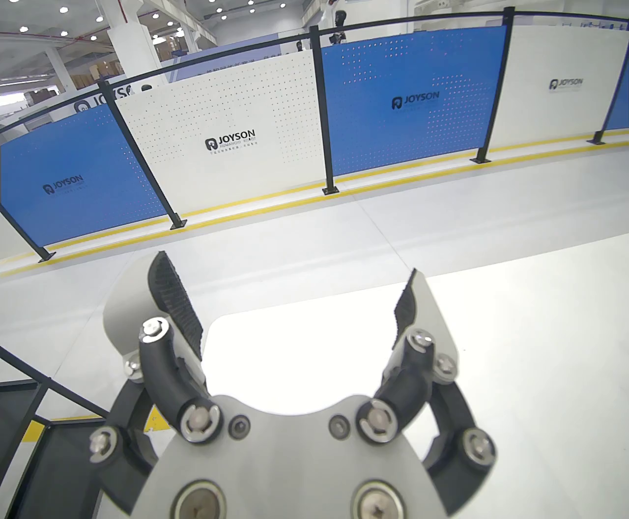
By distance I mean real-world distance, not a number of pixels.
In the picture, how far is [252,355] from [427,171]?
2268 millimetres

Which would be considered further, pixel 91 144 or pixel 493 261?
pixel 91 144

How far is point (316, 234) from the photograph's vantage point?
5.479 feet

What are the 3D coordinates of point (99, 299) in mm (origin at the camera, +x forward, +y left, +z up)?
(1557, 1366, -257)

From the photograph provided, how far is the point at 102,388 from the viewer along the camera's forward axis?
1.075 metres

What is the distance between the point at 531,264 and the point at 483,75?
7.038 feet

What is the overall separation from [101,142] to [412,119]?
2393 millimetres

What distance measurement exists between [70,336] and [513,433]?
6.565ft

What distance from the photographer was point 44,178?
1684 millimetres

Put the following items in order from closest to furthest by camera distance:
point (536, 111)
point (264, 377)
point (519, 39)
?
point (264, 377) < point (519, 39) < point (536, 111)

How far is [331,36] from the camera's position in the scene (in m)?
1.523

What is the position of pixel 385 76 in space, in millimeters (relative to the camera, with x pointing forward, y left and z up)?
(1637, -639, 1348)

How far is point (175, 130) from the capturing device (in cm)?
169.4

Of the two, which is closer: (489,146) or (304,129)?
(304,129)

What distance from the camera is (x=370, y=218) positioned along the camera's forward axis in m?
1.697

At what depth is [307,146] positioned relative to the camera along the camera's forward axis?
74.32 inches

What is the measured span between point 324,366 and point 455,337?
0.214 metres

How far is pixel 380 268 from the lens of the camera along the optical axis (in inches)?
52.70

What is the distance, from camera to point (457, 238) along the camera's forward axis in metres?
1.401

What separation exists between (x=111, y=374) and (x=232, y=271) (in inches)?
32.58

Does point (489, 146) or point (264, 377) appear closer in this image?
point (264, 377)

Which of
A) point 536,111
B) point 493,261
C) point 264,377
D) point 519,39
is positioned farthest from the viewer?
point 536,111

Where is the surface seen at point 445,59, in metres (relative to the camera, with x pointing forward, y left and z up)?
(1.598, -1.082, 1.480)
